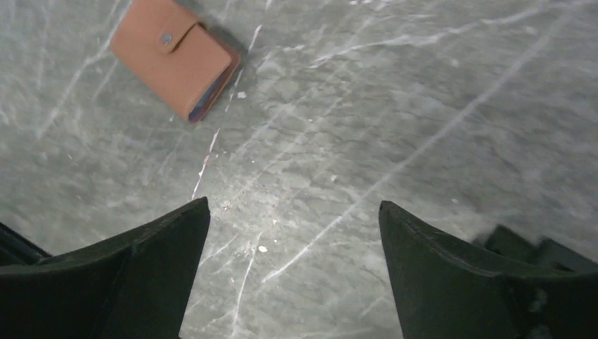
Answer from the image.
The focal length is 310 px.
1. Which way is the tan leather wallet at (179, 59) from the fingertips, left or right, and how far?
left: 9.9 centimeters
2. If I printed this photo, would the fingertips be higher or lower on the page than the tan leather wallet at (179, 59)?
lower
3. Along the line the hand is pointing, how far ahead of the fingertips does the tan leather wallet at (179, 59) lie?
15.0 centimeters
